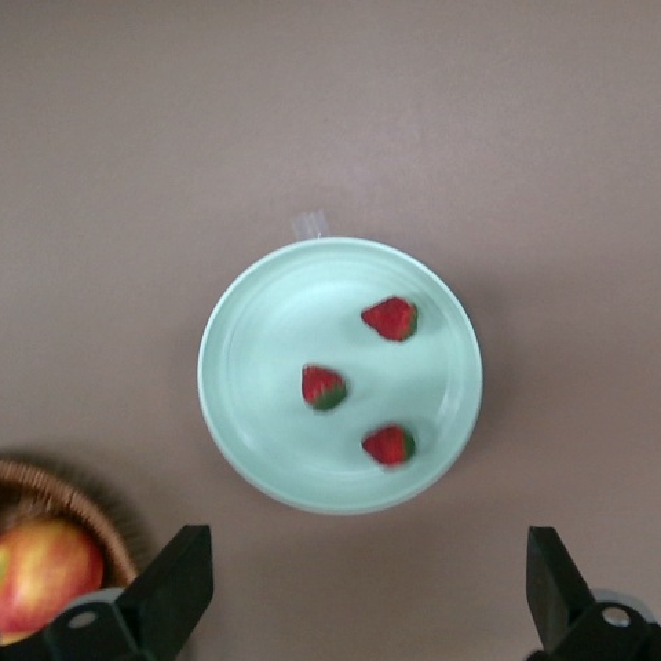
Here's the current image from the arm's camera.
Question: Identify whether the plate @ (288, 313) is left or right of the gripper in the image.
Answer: Left.

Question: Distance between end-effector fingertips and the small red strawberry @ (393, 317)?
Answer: 21.3cm.

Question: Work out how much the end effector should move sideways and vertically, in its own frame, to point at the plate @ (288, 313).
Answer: 7.4cm to the left and 5.9cm up.

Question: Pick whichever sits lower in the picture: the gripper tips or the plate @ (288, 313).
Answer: The gripper tips.

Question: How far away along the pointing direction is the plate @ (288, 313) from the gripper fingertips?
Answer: 22.6cm.

